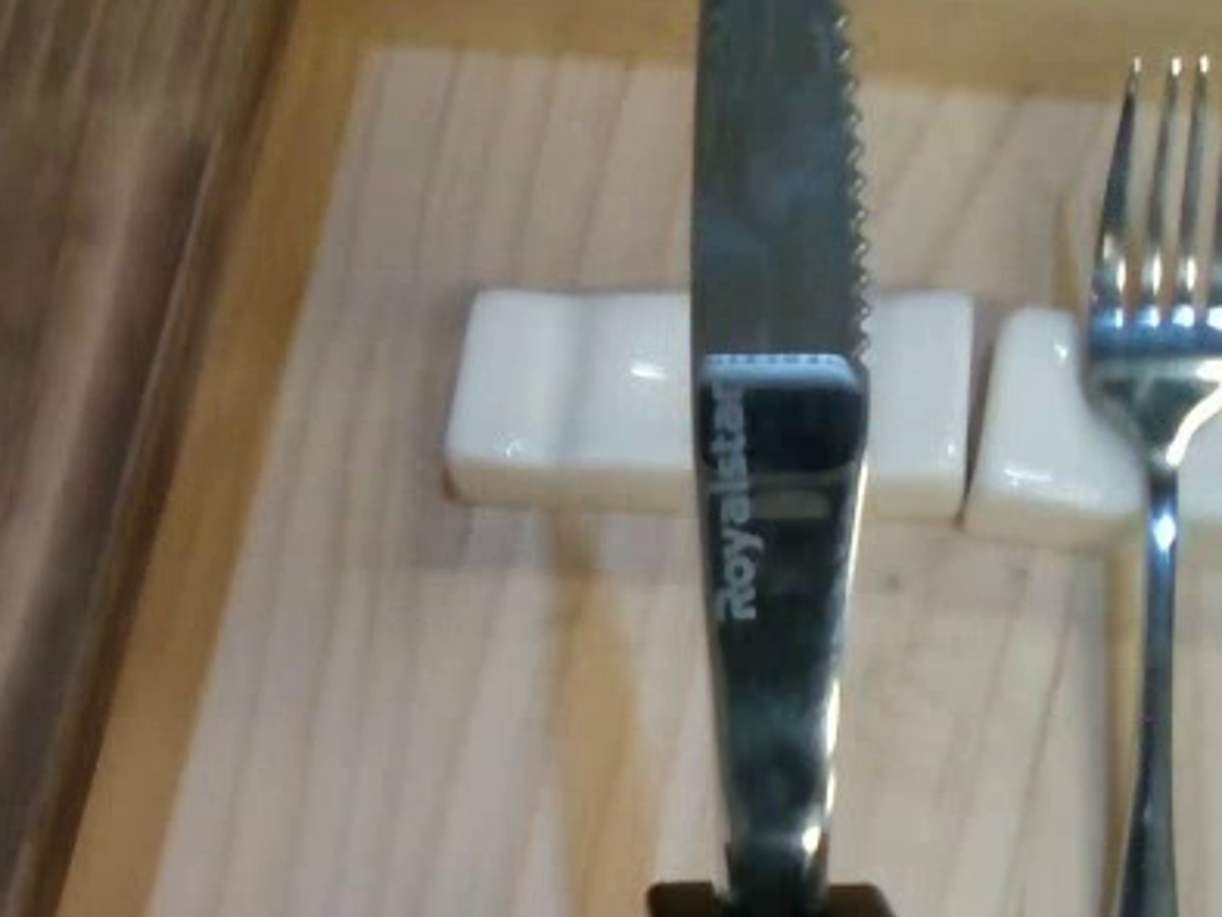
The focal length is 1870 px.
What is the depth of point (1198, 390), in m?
0.356
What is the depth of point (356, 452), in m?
0.418
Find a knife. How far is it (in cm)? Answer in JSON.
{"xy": [782, 293], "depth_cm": 16.3}
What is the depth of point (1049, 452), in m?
0.368
